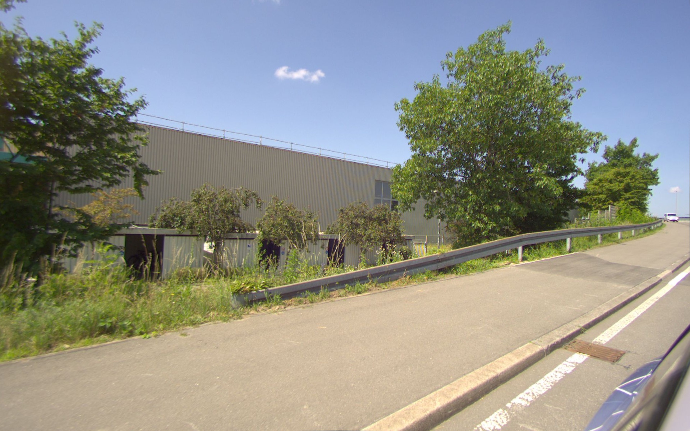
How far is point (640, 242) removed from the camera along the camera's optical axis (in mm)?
15339

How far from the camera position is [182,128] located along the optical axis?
26416mm

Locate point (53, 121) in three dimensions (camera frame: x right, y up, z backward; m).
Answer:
(-5.20, 1.57, -6.46)

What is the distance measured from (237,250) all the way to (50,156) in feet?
42.8

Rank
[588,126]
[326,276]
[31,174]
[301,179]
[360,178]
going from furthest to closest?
1. [360,178]
2. [301,179]
3. [326,276]
4. [588,126]
5. [31,174]

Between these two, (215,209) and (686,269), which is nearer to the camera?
(686,269)

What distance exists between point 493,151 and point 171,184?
70.3 ft

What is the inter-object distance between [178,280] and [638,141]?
53.3 meters

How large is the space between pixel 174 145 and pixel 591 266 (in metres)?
25.7

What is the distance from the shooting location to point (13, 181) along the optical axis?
5.89 metres

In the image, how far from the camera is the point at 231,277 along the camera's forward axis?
18260 mm

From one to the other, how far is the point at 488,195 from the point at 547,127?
4505 mm

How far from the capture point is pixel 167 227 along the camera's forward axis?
16.9m

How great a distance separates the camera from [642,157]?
143 feet

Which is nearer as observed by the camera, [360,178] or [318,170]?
[318,170]

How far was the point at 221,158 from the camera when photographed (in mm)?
27993

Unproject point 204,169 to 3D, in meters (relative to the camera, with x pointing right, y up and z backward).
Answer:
(-10.35, 3.08, -27.22)

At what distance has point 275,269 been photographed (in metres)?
22.4

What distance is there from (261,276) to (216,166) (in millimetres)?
11571

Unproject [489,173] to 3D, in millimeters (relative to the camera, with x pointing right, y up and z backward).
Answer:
(7655, 1869, -18289)

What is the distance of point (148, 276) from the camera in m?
17.6

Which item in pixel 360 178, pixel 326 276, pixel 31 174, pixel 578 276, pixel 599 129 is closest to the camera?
pixel 31 174

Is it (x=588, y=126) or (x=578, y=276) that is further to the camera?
(x=588, y=126)
